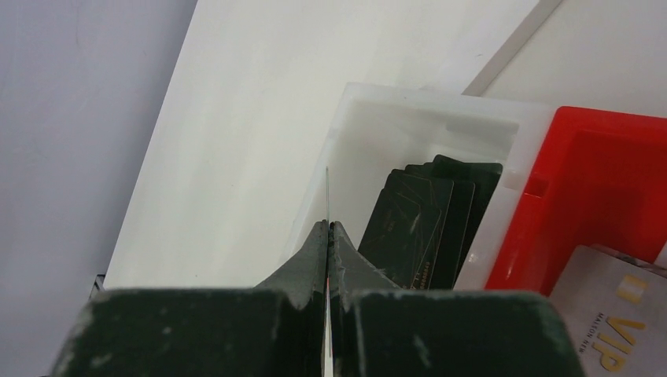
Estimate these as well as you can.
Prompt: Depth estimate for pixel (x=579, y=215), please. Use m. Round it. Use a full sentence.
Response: Pixel (x=579, y=215) lies at roughly 0.16 m from the camera.

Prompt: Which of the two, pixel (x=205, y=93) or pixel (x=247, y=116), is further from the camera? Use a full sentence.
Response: Comparing how far pixel (x=205, y=93) and pixel (x=247, y=116) are from the camera, the farther is pixel (x=205, y=93).

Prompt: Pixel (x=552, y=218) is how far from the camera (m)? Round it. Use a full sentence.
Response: In camera coordinates, pixel (x=552, y=218) has a depth of 0.14 m.

